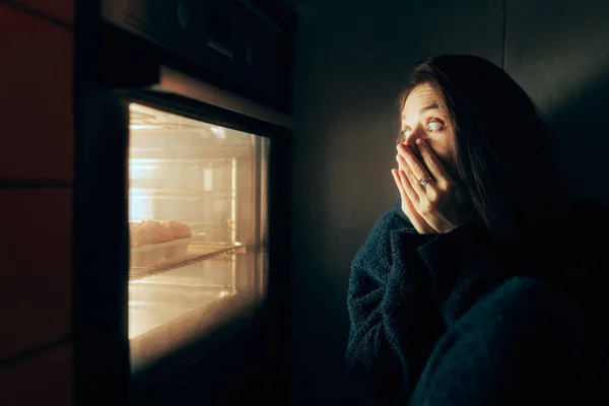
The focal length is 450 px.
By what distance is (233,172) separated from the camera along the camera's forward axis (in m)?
1.14

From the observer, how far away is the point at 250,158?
1143mm

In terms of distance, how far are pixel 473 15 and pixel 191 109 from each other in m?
0.83

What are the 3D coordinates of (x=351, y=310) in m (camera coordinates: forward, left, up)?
(1.07, -0.11, -0.26)

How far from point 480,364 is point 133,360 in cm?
55

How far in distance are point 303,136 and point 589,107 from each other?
0.75m

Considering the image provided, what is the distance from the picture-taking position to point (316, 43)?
4.34ft

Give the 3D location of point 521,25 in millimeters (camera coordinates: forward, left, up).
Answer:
(1154, -559, 457)

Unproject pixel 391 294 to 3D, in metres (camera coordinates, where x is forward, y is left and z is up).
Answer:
(0.95, -0.18, -0.19)

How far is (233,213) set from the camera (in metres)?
1.17

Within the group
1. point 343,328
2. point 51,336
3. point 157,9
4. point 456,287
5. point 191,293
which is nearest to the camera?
point 51,336

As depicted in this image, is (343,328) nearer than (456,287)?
No

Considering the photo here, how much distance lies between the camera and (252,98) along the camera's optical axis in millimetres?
1105

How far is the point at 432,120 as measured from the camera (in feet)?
3.29

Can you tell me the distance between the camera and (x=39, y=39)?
57cm

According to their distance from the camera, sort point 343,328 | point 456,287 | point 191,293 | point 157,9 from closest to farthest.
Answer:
point 157,9
point 456,287
point 191,293
point 343,328

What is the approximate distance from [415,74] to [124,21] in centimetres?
65

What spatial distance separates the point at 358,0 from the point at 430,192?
0.65 meters

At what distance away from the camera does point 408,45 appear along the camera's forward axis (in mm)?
1253

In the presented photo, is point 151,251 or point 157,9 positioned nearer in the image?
point 157,9

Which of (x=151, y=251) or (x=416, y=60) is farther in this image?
(x=416, y=60)

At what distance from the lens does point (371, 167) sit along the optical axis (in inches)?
51.1

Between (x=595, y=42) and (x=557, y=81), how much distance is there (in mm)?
118
